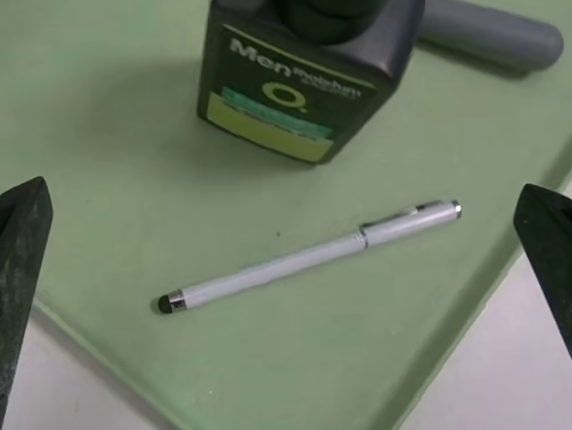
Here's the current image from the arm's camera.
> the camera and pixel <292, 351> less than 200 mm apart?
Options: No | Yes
No
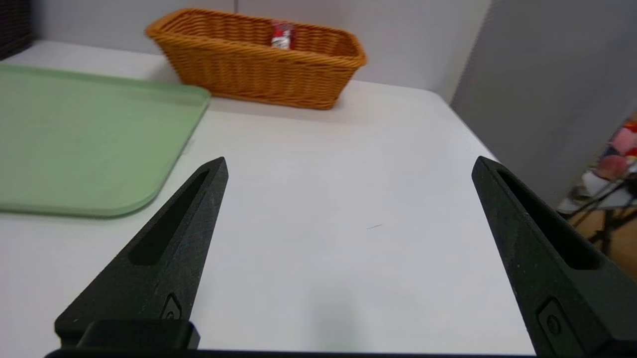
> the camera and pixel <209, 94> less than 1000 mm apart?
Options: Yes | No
Yes
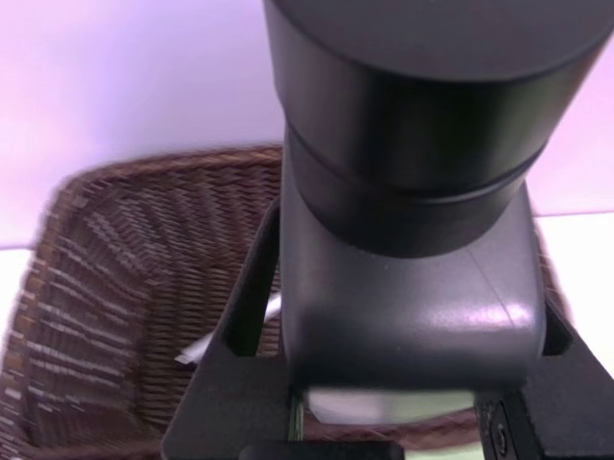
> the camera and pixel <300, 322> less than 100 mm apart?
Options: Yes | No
Yes
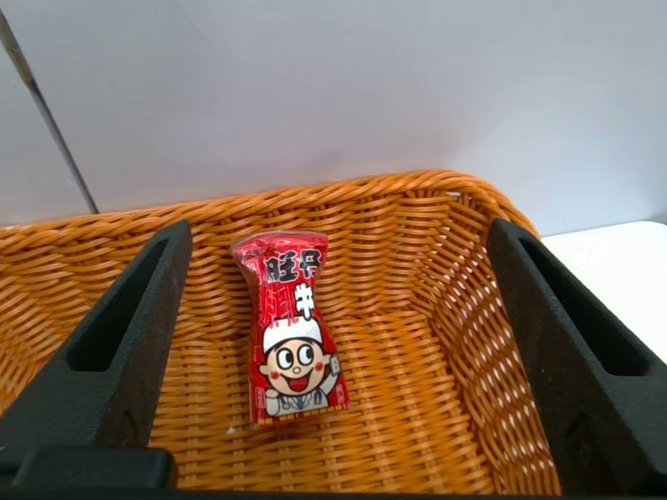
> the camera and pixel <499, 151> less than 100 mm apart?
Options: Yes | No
No
